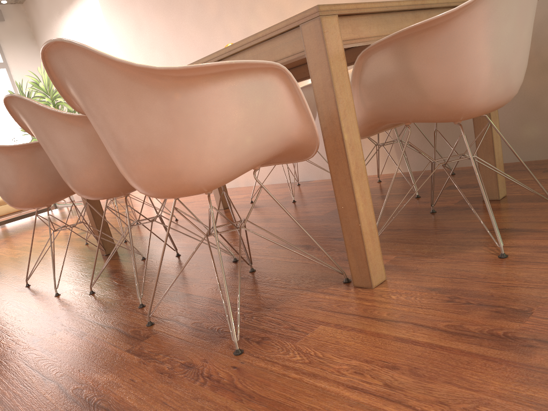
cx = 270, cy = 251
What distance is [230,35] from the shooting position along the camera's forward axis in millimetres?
3901

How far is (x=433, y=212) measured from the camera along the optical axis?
6.84ft

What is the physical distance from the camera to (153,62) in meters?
4.81

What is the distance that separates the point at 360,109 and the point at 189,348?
953mm

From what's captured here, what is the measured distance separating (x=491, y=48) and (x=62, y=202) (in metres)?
8.16

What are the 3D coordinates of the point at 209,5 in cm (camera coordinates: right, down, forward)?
(-51, -206, 395)

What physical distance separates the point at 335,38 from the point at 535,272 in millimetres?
839

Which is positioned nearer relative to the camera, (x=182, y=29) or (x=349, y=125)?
(x=349, y=125)

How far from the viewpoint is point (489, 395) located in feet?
2.82

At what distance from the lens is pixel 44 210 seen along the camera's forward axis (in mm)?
6019

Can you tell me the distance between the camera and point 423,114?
150 centimetres

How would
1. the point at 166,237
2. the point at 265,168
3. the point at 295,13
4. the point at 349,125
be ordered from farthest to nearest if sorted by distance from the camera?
the point at 265,168, the point at 295,13, the point at 166,237, the point at 349,125

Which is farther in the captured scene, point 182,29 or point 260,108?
point 182,29

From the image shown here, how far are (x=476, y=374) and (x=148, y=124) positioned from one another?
0.92 meters

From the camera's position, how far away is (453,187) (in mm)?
2447

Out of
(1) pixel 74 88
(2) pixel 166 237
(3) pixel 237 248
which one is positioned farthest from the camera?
(3) pixel 237 248

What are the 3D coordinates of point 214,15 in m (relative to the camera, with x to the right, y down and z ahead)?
(-0.47, -1.97, 3.96)

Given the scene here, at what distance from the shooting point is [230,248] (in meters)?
2.35

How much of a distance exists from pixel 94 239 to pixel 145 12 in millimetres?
2451

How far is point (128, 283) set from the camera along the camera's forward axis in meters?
2.19

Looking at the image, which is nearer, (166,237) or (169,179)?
(169,179)

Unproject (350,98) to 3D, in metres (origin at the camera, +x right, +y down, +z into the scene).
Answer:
(0.23, -0.43, 1.33)

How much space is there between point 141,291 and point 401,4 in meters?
1.45
